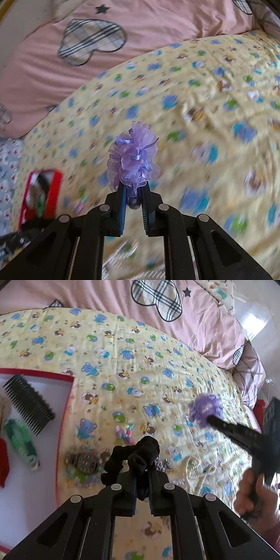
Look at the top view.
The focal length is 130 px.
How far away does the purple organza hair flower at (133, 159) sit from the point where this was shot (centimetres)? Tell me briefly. The purple organza hair flower at (133, 159) sits 10.5 centimetres from the camera.
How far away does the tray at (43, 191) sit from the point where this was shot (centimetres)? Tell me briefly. The tray at (43, 191) sits 29.2 centimetres from the camera.
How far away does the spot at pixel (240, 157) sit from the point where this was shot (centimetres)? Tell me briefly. The spot at pixel (240, 157) sits 12.2 centimetres from the camera.
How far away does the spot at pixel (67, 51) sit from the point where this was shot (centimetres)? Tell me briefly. The spot at pixel (67, 51) sits 29.9 centimetres from the camera.
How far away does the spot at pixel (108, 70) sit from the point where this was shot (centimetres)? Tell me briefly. The spot at pixel (108, 70) sits 35.1 centimetres from the camera.
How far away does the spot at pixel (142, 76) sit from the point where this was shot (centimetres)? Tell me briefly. The spot at pixel (142, 76) sits 29.8 centimetres from the camera.
